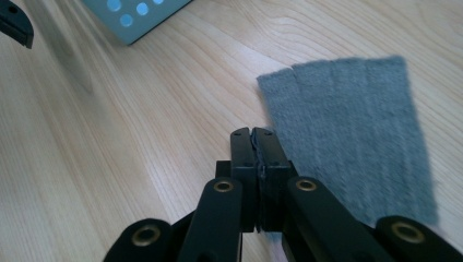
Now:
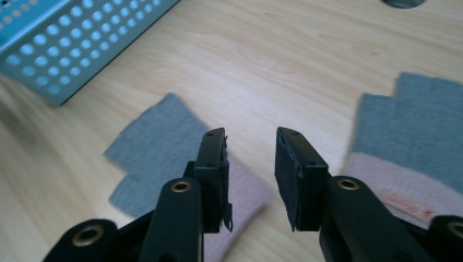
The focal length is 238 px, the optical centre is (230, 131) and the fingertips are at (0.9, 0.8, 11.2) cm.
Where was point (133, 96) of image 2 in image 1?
[236, 54]
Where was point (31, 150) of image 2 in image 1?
[87, 102]
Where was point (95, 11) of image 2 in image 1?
out of view
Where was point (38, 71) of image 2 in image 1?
out of view
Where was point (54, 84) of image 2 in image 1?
[127, 13]
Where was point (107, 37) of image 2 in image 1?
out of view
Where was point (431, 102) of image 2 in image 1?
out of view
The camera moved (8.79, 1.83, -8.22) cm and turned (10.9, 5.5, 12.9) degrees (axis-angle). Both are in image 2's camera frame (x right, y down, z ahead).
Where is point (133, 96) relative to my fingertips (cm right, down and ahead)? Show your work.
Same point in image 1: (236, 54)
Lens distortion: small
Without the rotation = (236, 54) rotated by (-10.9, -5.5, -12.9) degrees = (202, 104)
Disparity in x = 202 - 133 = 69 px
Pixels from centre = 202 - 230 = -28 px
Depth = (focal length * move right - pixels from centre * move ahead) / disparity = (238 * 8.79 - (-28) * (-8.22)) / 69 = (2092.02 - 230.16) / 69 = 1861.86 / 69 = 27.0 cm
Right of the camera = (x - centre x) * depth / focal length = (133 - 230) * 27.0 / 238 = -11.0 cm
Down from the camera = (y - centre y) * depth / focal length = (96 - 131) * 27.0 / 238 = -4.0 cm
From the fingertips = (right, down, depth) - fingertips = (-11.0, -4.0, 27.0) - (0.9, 0.8, 11.2) = (-11.9, -4.8, 15.8) cm
Between the fingers? no
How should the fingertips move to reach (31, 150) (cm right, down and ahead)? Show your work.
Same point in image 1: (87, 102)
Lens distortion: small
Without the rotation = (87, 102) rotated by (-10.9, -5.5, -12.9) degrees = (55, 185)
Disparity in y = 185 - 150 = 35 px
Pixels from centre = 185 - 131 = 54 px
Depth = (focal length * move down - pixels from centre * move ahead) / disparity = (238 * 1.83 - 54 * (-8.22)) / 35 = (435.54 - (-443.88)) / 35 = 879.42 / 35 = 25.1 cm
Right of the camera: about -21.3 cm
Down from the camera: about 2.0 cm
From the fingertips = (right, down, depth) - fingertips = (-21.3, 2.0, 25.1) - (0.9, 0.8, 11.2) = (-22.2, 1.2, 13.9) cm
Between the fingers? no
